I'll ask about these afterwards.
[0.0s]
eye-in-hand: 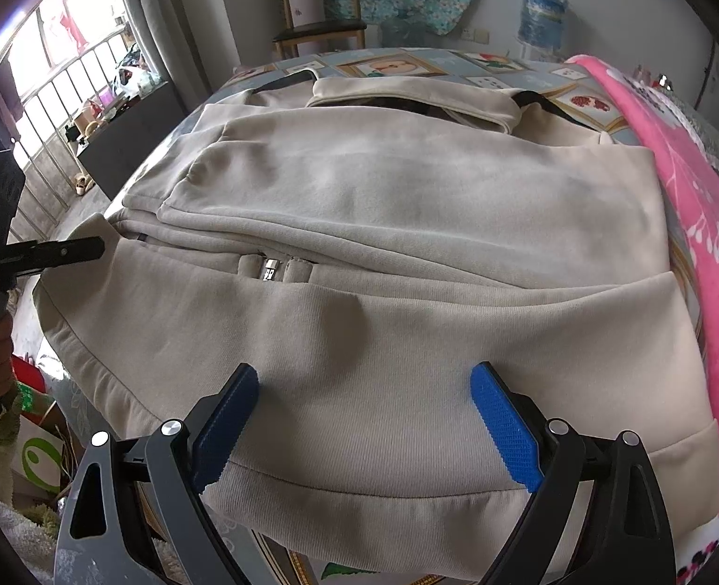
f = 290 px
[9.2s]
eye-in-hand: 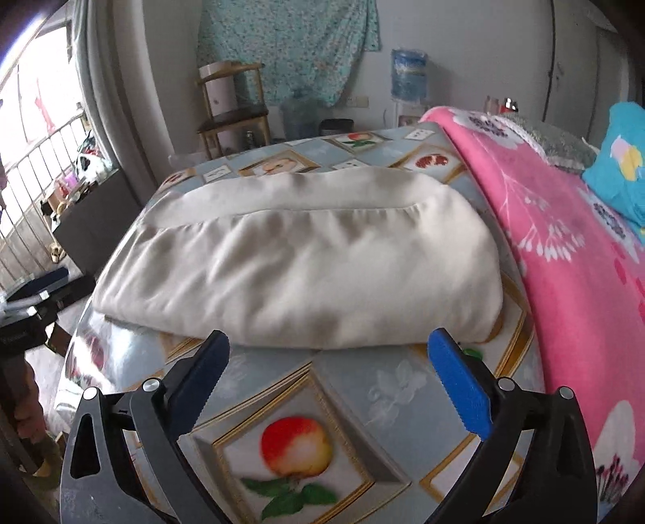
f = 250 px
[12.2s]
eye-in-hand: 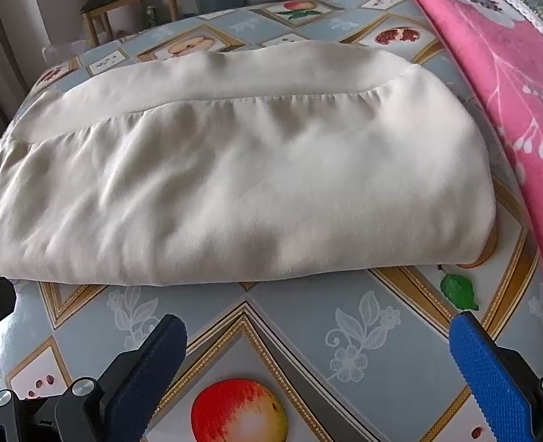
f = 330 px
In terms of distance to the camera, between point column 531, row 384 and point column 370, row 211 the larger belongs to point column 370, row 211.
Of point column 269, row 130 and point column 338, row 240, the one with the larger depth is point column 269, row 130.
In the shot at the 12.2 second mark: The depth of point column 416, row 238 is seven inches.
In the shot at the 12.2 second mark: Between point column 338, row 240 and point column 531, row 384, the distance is five inches.
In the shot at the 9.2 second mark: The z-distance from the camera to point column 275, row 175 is thirteen inches.
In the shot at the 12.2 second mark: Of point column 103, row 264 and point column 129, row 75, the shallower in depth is point column 103, row 264.
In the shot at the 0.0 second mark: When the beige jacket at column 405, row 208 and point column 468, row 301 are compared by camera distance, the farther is the beige jacket at column 405, row 208.
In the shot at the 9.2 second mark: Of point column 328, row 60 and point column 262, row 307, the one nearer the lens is point column 262, row 307.
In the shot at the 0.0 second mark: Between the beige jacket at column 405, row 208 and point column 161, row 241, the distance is seven inches.
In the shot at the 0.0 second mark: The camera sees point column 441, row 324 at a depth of five inches.
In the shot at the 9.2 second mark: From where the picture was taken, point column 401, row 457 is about five inches away.
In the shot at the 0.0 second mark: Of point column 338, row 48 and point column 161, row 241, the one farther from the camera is point column 338, row 48.
